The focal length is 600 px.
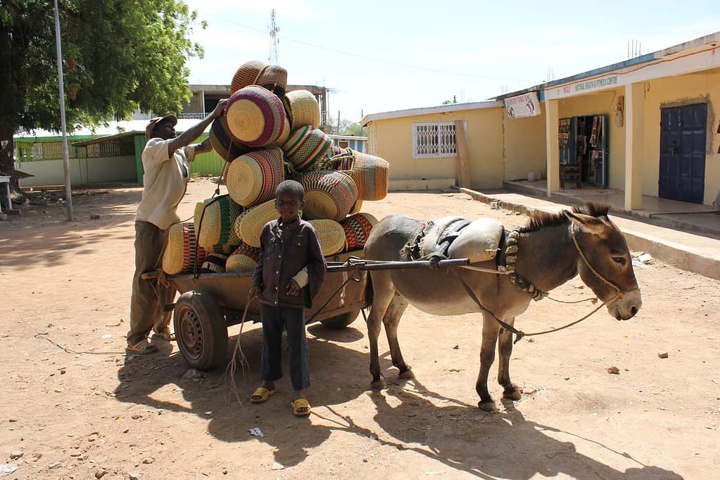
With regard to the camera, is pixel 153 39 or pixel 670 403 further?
pixel 153 39

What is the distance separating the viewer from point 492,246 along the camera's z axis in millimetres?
3848

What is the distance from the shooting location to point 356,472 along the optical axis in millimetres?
3354

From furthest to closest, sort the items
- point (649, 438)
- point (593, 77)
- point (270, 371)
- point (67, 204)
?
1. point (67, 204)
2. point (593, 77)
3. point (270, 371)
4. point (649, 438)

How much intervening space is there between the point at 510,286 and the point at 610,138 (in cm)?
1356

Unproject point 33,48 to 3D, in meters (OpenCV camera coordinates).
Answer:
(-9.41, -5.53, 17.19)

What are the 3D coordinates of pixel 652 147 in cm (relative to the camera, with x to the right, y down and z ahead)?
(671, -212, 1369)

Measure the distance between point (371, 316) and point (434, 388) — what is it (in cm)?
73

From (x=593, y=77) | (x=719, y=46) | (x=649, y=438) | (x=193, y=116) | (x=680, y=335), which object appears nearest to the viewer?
(x=649, y=438)

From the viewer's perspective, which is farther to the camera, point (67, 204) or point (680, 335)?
point (67, 204)

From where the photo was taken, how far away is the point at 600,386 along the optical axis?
439 centimetres

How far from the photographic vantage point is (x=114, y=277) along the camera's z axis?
29.5 ft

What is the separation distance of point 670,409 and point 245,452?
2.80m

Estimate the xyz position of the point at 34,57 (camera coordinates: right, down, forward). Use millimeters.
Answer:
(-9385, -5260, 17172)

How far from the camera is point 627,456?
11.1ft

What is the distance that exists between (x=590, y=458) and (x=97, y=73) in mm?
17869

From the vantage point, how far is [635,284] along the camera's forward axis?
356 centimetres

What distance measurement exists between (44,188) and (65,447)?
26.0 meters

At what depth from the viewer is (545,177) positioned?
67.3 feet

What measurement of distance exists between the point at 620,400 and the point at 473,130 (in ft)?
57.1

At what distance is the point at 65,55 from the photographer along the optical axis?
16.2m

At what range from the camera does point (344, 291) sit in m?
4.93

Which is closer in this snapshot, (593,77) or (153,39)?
(593,77)
